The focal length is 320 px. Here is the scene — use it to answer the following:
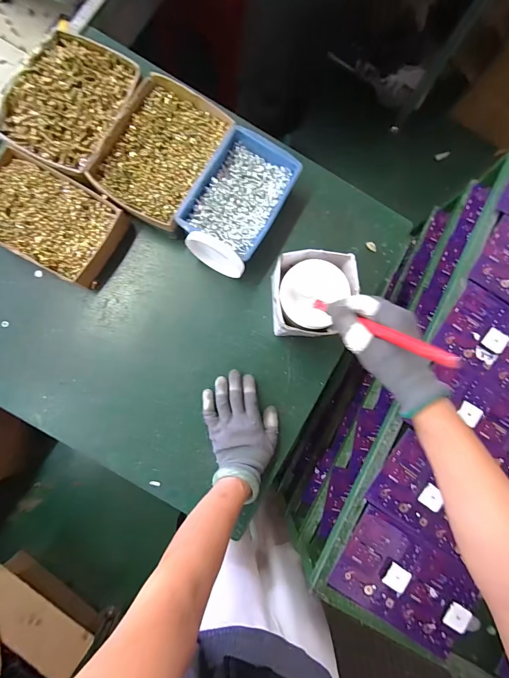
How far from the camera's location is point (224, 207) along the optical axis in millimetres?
542

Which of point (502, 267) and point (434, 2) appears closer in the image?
point (502, 267)

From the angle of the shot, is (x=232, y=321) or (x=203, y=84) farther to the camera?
(x=203, y=84)

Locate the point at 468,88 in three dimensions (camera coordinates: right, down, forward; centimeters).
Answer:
(85.4, -100.1, 126.3)

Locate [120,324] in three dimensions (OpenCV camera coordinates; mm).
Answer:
(-228, -24, 539)

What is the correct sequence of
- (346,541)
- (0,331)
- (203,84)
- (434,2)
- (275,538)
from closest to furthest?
(346,541)
(0,331)
(275,538)
(203,84)
(434,2)

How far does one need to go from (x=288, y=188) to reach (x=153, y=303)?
302 mm

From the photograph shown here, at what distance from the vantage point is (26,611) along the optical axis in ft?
3.09

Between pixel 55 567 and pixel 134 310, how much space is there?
1.45 m

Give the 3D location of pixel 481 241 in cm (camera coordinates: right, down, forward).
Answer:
(39.0, -16.8, 54.4)

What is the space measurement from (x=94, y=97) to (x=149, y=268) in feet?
0.95

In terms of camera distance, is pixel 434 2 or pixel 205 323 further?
pixel 434 2

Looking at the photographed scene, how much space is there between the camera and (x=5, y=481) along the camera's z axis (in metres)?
1.14

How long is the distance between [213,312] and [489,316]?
45.1cm

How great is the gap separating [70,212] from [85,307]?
15.6cm

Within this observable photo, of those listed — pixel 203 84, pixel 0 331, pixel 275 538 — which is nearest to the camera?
pixel 0 331

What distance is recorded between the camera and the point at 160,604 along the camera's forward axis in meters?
0.26

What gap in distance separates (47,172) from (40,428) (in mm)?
421

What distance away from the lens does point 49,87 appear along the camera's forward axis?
52.4 centimetres

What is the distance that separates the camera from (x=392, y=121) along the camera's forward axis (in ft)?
4.60

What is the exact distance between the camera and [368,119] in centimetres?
140.6

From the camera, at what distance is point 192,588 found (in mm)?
287

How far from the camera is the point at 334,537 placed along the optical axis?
48.4 centimetres
